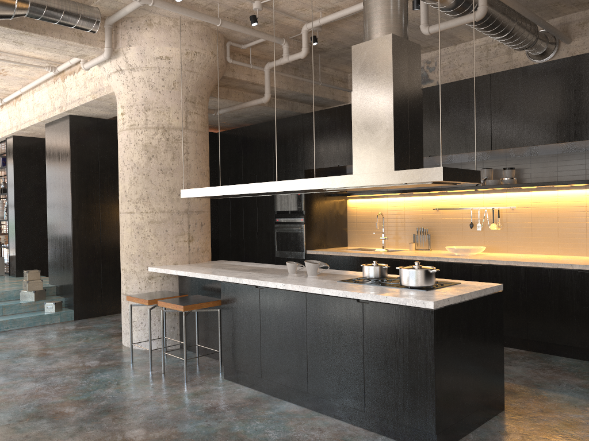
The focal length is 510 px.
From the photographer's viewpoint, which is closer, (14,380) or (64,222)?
(14,380)

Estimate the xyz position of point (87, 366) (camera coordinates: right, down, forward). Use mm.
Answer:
(-2086, 1477, 5146)

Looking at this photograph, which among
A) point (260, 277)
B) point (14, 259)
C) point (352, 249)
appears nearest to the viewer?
point (260, 277)

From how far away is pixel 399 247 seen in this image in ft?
25.3

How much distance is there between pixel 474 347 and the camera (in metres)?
3.49

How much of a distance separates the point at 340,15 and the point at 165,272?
3.35 metres

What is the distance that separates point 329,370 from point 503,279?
278 centimetres

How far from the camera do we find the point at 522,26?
211 inches

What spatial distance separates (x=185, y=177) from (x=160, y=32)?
62.3 inches

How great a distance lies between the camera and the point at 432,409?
3136 millimetres

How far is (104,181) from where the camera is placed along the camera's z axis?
7.80 meters

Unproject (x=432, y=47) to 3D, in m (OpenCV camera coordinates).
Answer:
(1.92, -2.41, 7.10)

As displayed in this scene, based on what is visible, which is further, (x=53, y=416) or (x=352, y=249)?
(x=352, y=249)

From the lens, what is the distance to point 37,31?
5.01 metres

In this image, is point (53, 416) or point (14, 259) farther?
point (14, 259)

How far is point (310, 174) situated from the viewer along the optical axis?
25.6ft

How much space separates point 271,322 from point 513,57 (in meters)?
4.74

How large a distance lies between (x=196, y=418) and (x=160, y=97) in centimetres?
354

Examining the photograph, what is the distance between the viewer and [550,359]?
5115 mm

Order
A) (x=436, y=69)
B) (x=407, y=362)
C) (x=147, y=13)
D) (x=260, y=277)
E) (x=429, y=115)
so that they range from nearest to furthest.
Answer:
(x=407, y=362)
(x=260, y=277)
(x=147, y=13)
(x=429, y=115)
(x=436, y=69)

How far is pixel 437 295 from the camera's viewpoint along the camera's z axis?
335cm

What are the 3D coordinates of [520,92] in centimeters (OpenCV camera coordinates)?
(240, -136, 541)

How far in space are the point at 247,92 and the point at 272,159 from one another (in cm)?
119
